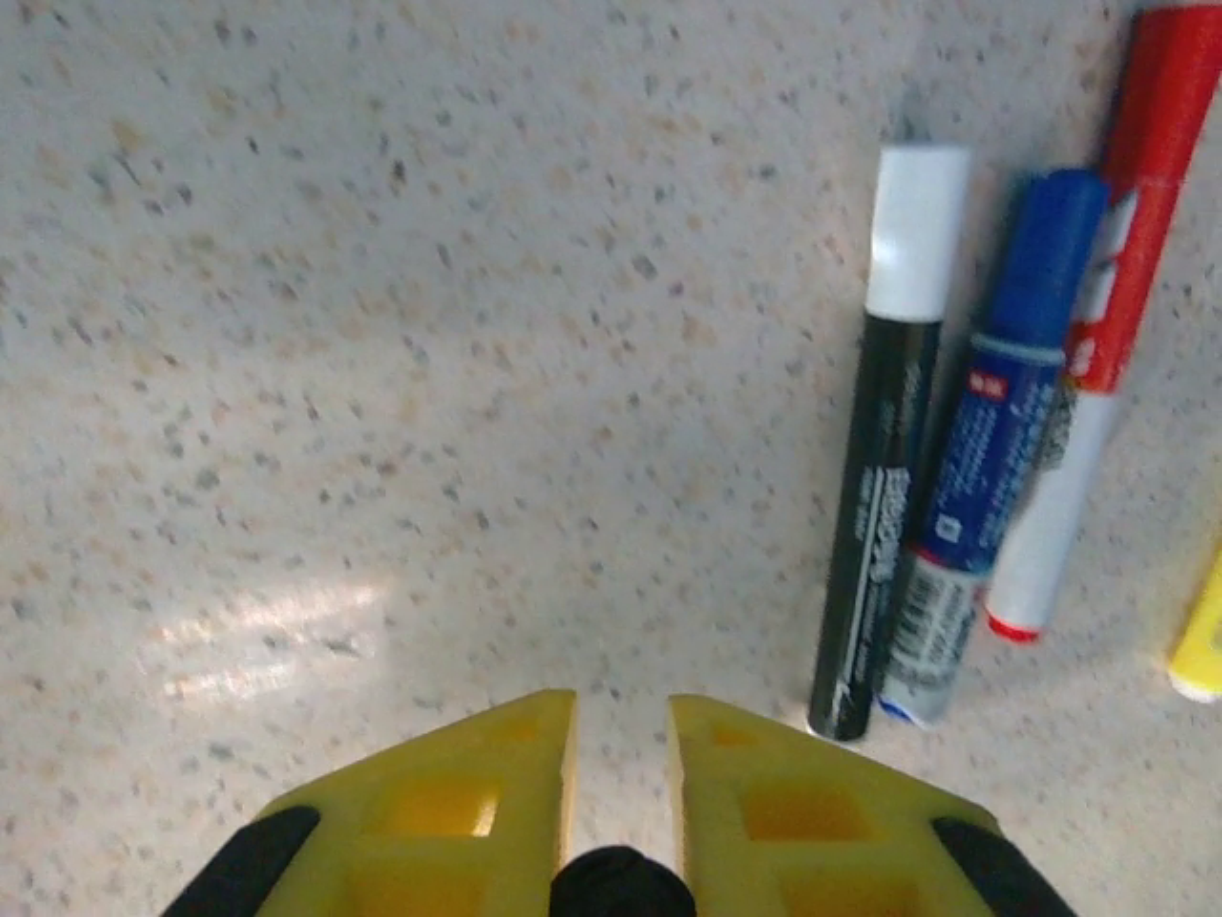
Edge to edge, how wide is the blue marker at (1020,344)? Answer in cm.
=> It's about 1.7 cm across.
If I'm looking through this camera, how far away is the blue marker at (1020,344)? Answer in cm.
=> Depth: 15.1 cm.
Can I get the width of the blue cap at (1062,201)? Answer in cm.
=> About 1.5 cm across.
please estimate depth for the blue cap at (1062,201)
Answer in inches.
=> 5.6 in, roughly.
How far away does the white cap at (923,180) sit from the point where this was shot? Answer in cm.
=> Approximately 13.0 cm.
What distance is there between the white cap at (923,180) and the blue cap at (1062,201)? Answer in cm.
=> They're about 3.5 cm apart.
